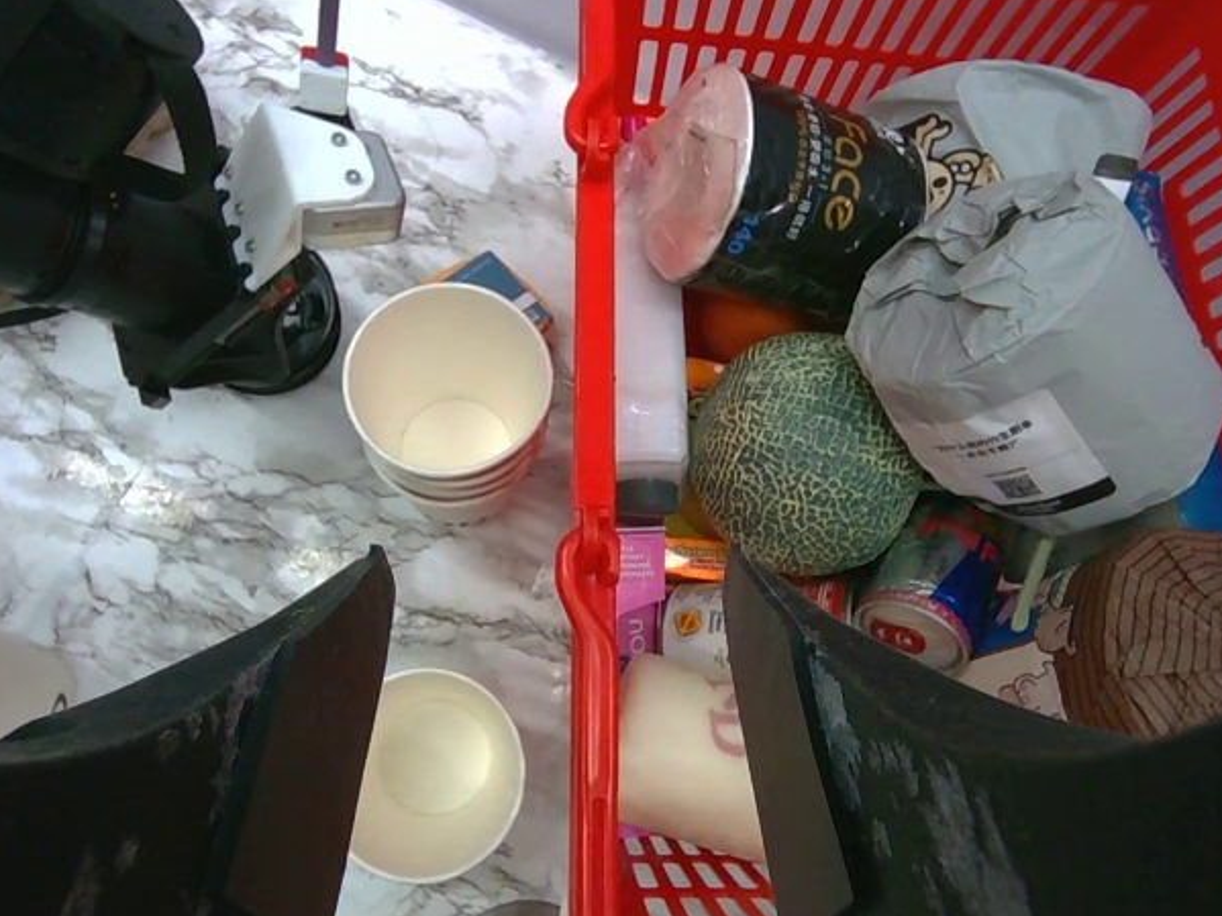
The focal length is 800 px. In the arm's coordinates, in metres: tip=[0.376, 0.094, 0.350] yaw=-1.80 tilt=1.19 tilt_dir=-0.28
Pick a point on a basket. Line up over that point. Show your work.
Basket: pixel (835, 37)
Going straight down, the gripper lands at: (508, 684)
Offset right in the image: about 0.156 m
Offset up in the image: about 0.309 m
Image right, in the arm's axes = (cos(yaw), sin(yaw)) = (cos(-1.80), sin(-1.80)) = (-0.227, -0.974)
Image up, in the arm's axes = (-sin(yaw), cos(yaw)) = (0.974, -0.227)
Move = offset right * image right + offset up * image up = 0.156 * (-0.227, -0.974) + 0.309 * (0.974, -0.227) = (0.266, -0.222) m
Goal = tip + move = (0.376, 0.094) + (0.266, -0.222) = (0.642, -0.128) m
Length of the move = sqrt(0.266^2 + (-0.222)^2) = 0.346 m
Lined up already (within 0.02 m)? 0.346 >= 0.02, so no
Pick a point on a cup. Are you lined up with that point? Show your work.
Cup: pixel (441, 800)
Going straight down, the gripper lands at: (508, 684)
Offset right in the image: about -0.032 m
Offset up in the image: about -0.059 m
Image right, in the arm's axes = (cos(yaw), sin(yaw)) = (cos(-1.80), sin(-1.80)) = (-0.227, -0.974)
Image up, in the arm's axes = (-sin(yaw), cos(yaw)) = (0.974, -0.227)
Move = offset right * image right + offset up * image up = -0.032 * (-0.227, -0.974) + (-0.059) * (0.974, -0.227) = (-0.050, 0.045) m
Goal = tip + move = (0.376, 0.094) + (-0.050, 0.045) = (0.326, 0.139) m
Length of the move = sqrt((-0.050)^2 + 0.045^2) = 0.067 m
Lined up (within 0.02 m)? 0.067 >= 0.02, so no
